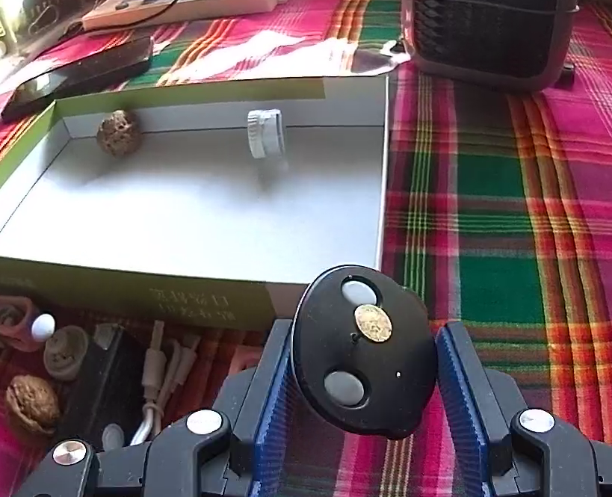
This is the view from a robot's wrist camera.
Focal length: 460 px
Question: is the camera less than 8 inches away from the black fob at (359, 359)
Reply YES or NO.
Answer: YES

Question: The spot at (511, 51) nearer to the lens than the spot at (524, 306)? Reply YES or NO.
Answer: NO

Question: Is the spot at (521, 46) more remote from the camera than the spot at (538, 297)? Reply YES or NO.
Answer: YES

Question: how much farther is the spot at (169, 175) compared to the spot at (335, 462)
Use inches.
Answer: about 4.5 inches

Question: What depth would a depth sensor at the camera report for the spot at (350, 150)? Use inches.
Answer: about 9.9 inches

